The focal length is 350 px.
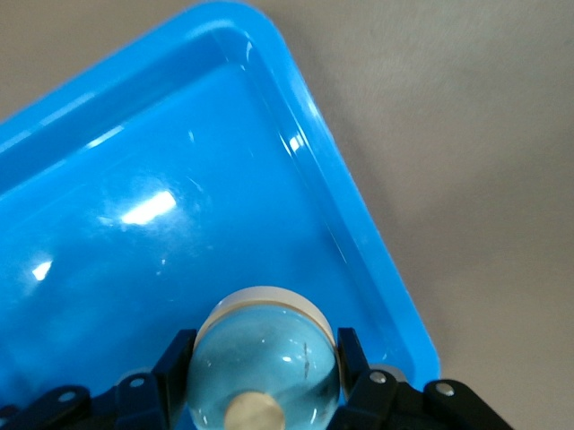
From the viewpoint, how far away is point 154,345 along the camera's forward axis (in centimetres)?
23.9

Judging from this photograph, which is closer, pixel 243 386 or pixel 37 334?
pixel 243 386

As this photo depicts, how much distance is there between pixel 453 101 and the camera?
0.685 feet

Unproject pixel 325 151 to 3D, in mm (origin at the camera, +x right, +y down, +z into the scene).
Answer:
(19, -35, 186)

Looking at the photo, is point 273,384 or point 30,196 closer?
point 273,384

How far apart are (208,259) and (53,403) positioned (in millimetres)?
132

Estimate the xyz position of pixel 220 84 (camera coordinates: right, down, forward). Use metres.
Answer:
(-0.042, -0.080, 0.211)

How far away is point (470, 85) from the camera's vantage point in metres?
0.207

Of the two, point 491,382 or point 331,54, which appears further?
point 491,382

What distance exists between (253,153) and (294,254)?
69 mm

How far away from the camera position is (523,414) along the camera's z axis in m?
0.237

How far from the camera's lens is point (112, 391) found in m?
0.116

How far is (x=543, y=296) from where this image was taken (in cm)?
22.4

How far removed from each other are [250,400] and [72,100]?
7.05 inches

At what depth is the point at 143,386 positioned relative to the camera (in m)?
0.109

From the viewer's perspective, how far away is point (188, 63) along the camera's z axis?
19.5 centimetres

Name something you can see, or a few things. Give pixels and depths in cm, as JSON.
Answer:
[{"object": "light-blue bell", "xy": [265, 364], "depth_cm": 11.3}]

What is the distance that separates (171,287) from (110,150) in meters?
0.098
